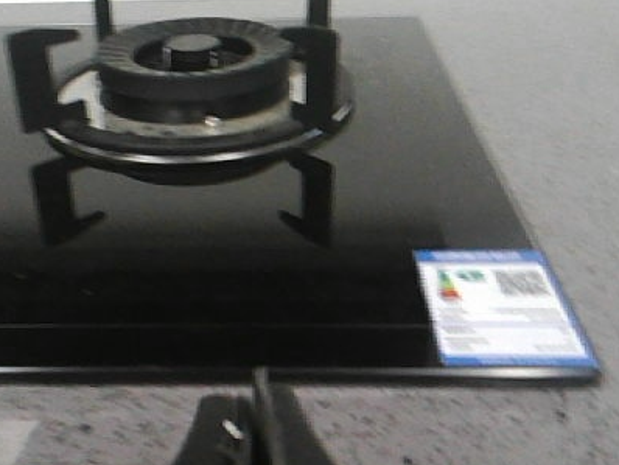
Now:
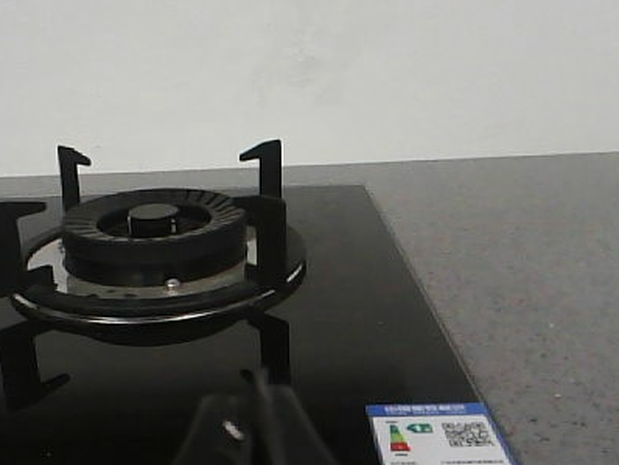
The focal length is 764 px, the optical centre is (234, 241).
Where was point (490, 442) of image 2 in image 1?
[544, 291]
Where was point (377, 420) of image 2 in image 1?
[425, 266]
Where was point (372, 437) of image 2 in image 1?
[420, 283]
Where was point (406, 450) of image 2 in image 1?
[456, 297]
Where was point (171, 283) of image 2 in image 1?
[211, 121]
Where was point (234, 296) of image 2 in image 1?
[277, 136]
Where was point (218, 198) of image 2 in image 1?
[263, 29]
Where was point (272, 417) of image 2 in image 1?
on the gripper
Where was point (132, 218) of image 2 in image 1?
[171, 50]
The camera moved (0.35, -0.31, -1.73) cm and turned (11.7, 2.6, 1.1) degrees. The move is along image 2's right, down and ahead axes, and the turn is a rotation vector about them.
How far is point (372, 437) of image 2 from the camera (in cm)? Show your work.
In image 1: (420, 283)
Lens distortion: small
Corrected for the turn = (420, 283) rotated by (-11.7, -2.6, -1.1) degrees = (391, 439)
Shift in x = 391 - 372 = 19 px
Pixels from centre = 391 - 234 = 157 px
Depth = (focal length × move right - pixels from centre × move ahead) / shift = (764 × 0.35 - 157 × (-1.73)) / 19 = (267.4 - (-271.61)) / 19 = 539.01 / 19 = 28.4 cm
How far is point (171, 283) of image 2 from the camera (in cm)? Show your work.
In image 1: (211, 121)
Lens distortion: small
Corrected for the turn = (211, 121) rotated by (-11.7, -2.6, -1.1) degrees = (176, 279)
Shift in x = 176 - 171 = 5 px, too small to triangulate
Depth by eye ≈ 40.7 cm
